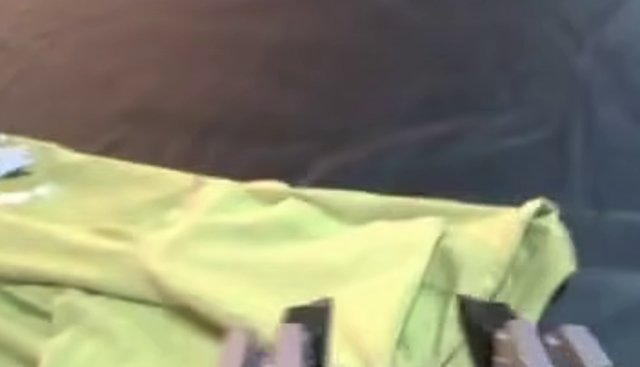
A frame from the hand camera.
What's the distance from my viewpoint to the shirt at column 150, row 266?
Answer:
Roughly 33.5 centimetres.
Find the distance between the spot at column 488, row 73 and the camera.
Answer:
Roughly 45.6 centimetres.
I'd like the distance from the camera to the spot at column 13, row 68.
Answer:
Roughly 60.3 centimetres.
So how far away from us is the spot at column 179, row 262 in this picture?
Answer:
Roughly 33.3 centimetres.
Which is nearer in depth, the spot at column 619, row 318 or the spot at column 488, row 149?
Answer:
The spot at column 619, row 318.
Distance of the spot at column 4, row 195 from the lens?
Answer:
Roughly 42.4 centimetres.
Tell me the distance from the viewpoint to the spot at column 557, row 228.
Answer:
Roughly 31.5 centimetres.
